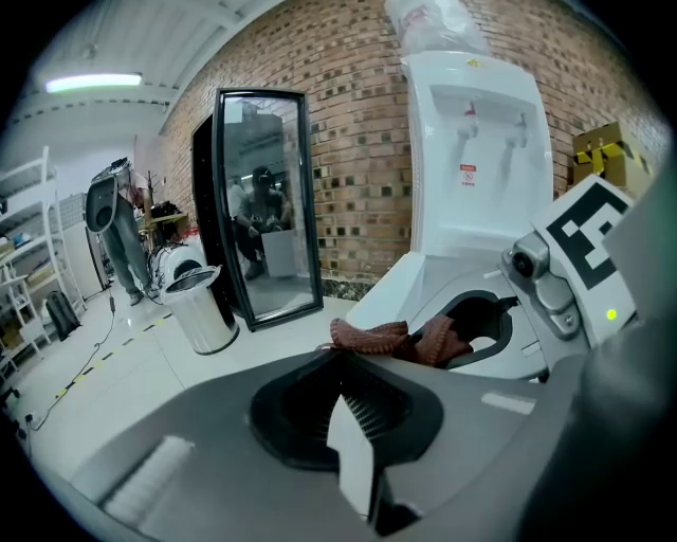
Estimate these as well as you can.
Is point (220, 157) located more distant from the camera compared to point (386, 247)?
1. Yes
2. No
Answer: 2
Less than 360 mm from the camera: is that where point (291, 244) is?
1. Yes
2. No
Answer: 2
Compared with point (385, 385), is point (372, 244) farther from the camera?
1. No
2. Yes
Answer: 2
